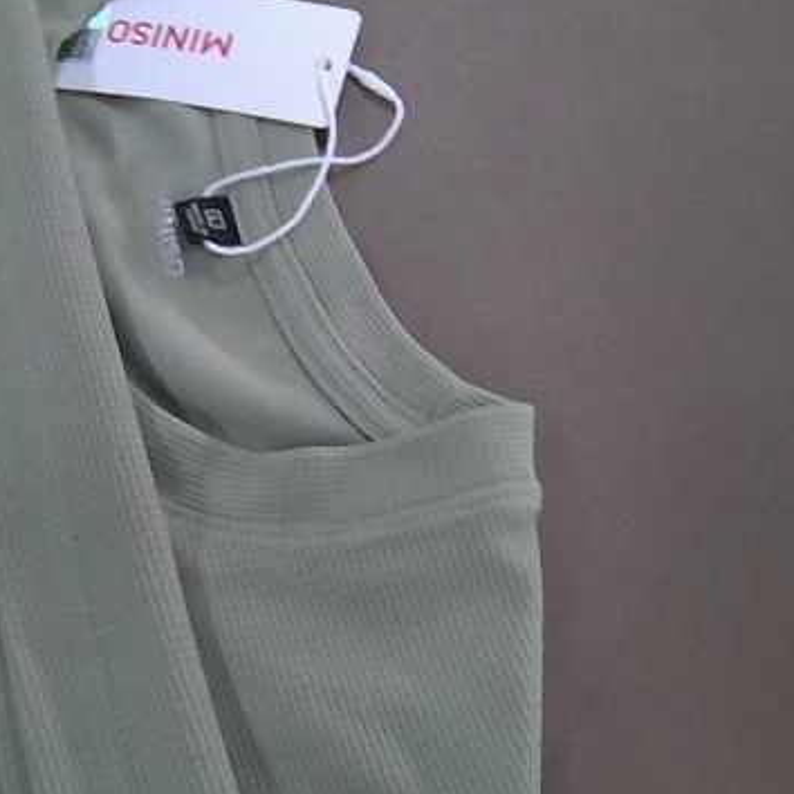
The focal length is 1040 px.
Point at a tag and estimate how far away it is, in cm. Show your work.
Location: (227, 50)
Endpoints: (84, 29), (345, 68)
Size in the image = √((345 − 84)² + (68 − 29)²) = 264 px
Physical size ≈ 7.4 cm
Depth = focal length × physical size ÷ size in the image = 1040 × 7.4 ÷ 264 = 29.2 cm
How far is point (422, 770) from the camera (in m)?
0.220
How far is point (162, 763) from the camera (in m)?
0.223
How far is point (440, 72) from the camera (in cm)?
28.4
